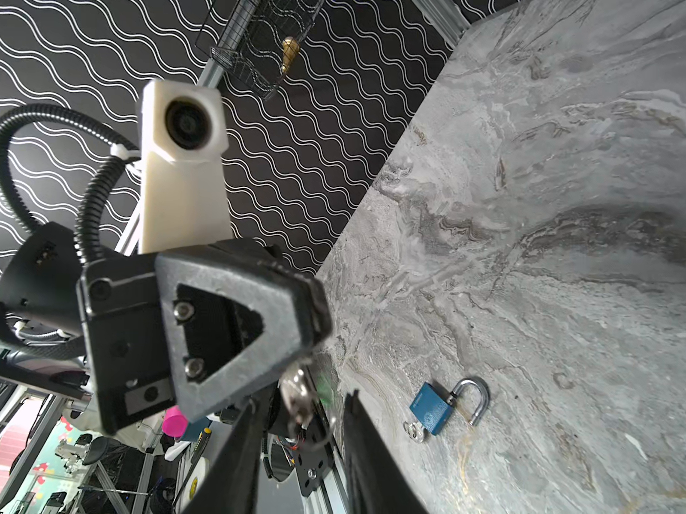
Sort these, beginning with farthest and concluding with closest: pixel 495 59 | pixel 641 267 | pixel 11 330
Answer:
pixel 495 59, pixel 641 267, pixel 11 330

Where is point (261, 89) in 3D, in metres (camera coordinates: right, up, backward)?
(-0.169, 0.323, -0.565)

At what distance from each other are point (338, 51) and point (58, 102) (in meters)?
0.539

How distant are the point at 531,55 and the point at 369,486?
0.578m

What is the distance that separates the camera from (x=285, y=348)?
7.5 cm

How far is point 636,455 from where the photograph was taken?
0.748ft

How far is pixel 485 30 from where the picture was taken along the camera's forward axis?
1.904 ft

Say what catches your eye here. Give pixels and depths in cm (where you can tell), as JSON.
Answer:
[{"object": "blue padlock", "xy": [433, 407], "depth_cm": 32.7}, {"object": "small silver key", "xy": [296, 397]}]

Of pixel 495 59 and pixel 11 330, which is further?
pixel 495 59

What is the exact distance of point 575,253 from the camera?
0.306 meters

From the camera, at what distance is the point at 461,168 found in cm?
47.0

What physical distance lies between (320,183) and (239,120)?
0.720 ft

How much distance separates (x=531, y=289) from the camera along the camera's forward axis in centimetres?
32.0

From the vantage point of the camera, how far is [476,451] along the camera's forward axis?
0.964 feet

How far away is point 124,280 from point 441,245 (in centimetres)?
39.8

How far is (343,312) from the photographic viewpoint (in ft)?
1.767

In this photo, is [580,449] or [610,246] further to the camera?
[610,246]

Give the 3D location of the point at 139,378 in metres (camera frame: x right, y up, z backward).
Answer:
(-0.086, -0.048, -0.111)
